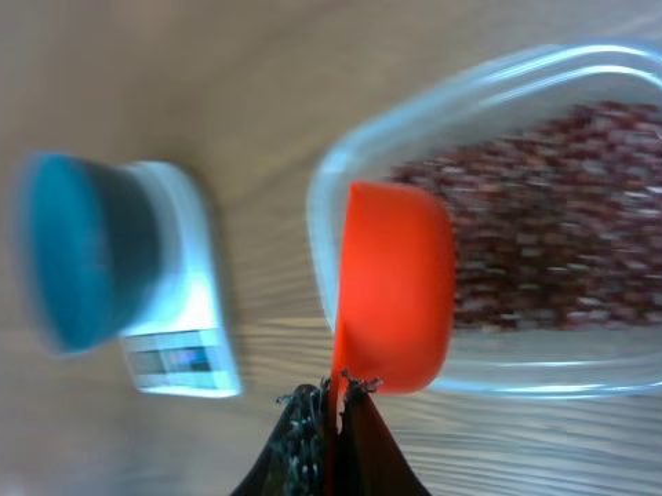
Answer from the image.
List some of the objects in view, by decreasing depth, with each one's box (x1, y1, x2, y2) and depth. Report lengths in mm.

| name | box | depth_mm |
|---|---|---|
| white kitchen scale | [120, 161, 241, 398] | 408 |
| teal bowl | [19, 153, 161, 354] | 308 |

